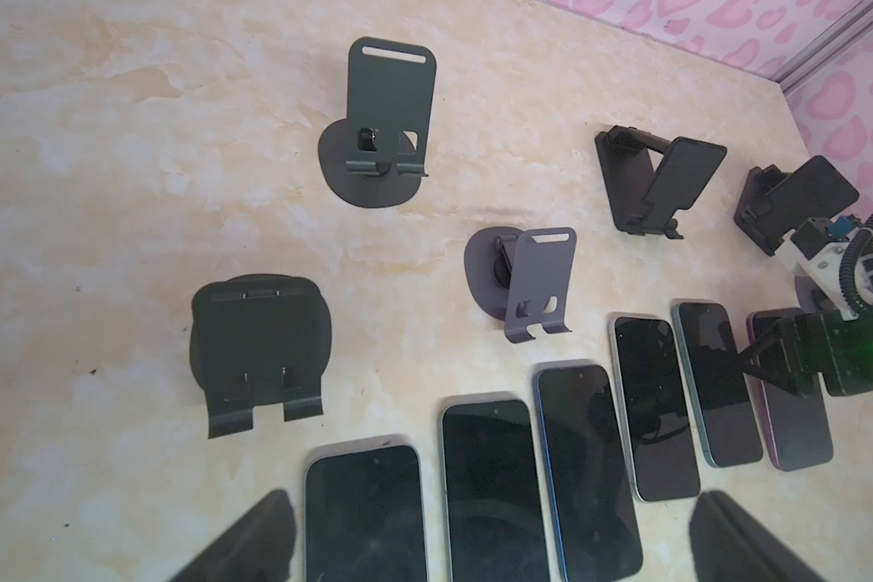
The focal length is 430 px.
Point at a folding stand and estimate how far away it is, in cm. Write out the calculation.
Location: (371, 147)
Edge pixels: (368, 207), (383, 40)
Size in pixels = sqrt((383 - 368)^2 + (207 - 40)^2) = 168 px
Actual size: about 12.2 cm
Depth = focal length * actual size / size in pixels = 430 * 12.2 / 168 = 31.2 cm
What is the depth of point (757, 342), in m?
0.42
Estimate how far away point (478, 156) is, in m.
0.41
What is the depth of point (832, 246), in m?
0.38
